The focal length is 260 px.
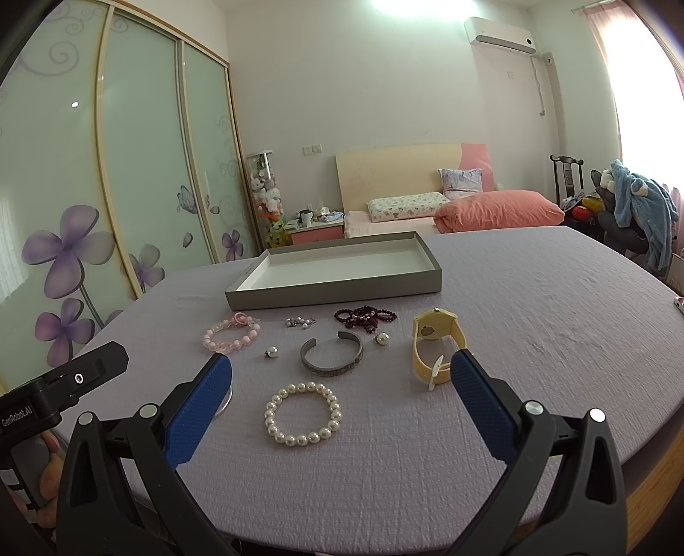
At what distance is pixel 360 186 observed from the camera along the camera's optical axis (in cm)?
225.3

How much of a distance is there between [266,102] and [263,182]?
0.82m

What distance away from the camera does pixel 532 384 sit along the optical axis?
6.96 inches

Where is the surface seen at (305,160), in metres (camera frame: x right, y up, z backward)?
(-0.332, 1.073, -2.241)

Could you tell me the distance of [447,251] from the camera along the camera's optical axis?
0.49 metres

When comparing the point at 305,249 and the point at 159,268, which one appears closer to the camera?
the point at 305,249

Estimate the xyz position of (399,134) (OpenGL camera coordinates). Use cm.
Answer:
(53.3, 129.8, -211.2)

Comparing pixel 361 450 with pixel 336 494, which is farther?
pixel 361 450

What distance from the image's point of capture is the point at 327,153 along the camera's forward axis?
2.21m

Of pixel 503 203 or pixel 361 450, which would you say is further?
pixel 503 203

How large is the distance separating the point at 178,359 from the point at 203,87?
2.20 m

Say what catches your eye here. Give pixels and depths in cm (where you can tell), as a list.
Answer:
- lilac-covered table (534, 300): 28.8 cm
- bed (428, 214)

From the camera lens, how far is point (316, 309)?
14.47 inches

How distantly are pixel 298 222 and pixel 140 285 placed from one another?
150.0cm

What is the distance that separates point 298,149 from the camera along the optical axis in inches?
86.64

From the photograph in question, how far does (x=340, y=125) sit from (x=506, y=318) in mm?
2329

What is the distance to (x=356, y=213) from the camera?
7.506 ft

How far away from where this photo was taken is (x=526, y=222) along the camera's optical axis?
1098 millimetres
